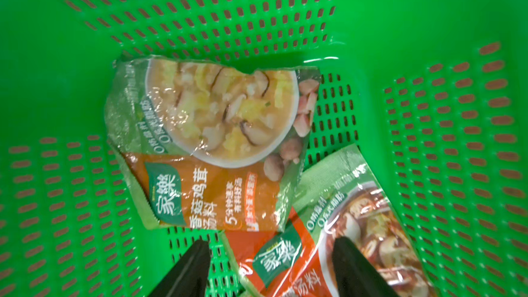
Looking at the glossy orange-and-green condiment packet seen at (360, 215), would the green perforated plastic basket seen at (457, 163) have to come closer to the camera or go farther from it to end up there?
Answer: Farther
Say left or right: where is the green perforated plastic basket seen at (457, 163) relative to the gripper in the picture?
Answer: Right
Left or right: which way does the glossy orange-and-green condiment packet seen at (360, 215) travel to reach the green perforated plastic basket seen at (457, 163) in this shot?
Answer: Right
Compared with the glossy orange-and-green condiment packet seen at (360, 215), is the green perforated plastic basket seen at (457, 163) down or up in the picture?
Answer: Up
